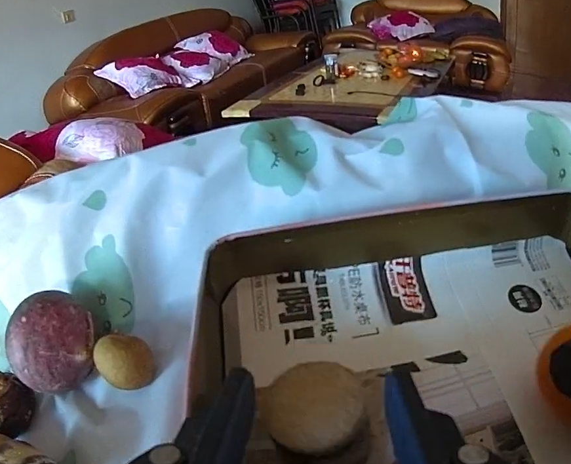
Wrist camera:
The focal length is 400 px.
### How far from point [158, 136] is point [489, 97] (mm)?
About 2648 millimeters.

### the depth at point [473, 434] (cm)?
About 12.6 centimeters.

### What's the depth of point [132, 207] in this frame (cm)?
About 20.9 centimeters.

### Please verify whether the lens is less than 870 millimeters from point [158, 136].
No.

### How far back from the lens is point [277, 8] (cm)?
About 356.3 centimeters.

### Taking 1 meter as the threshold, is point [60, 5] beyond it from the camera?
Yes.

